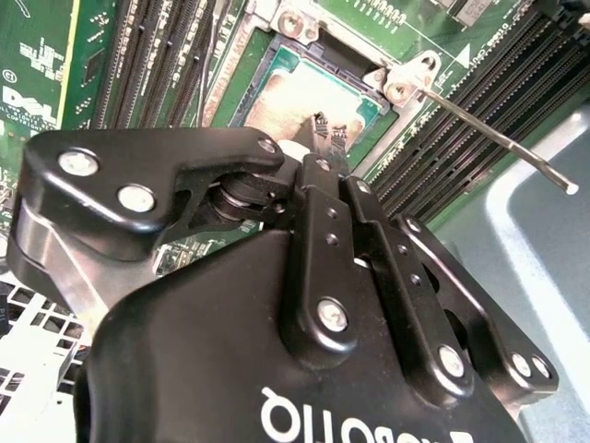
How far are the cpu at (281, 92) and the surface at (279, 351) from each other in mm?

100 mm

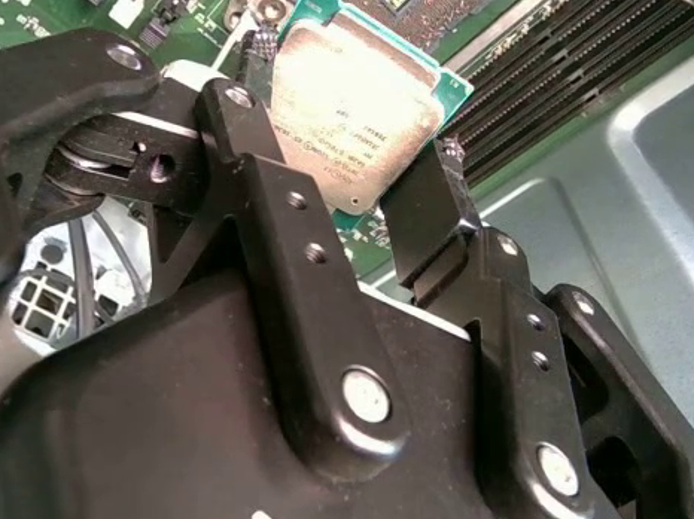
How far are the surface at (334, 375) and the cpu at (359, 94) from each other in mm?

87 mm

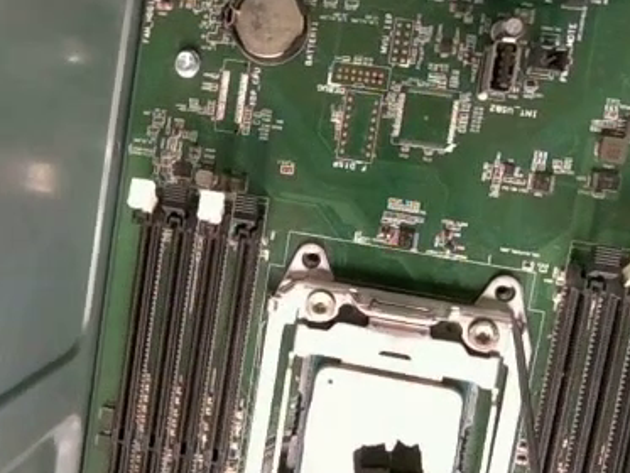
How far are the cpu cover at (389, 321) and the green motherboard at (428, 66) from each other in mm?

73 mm

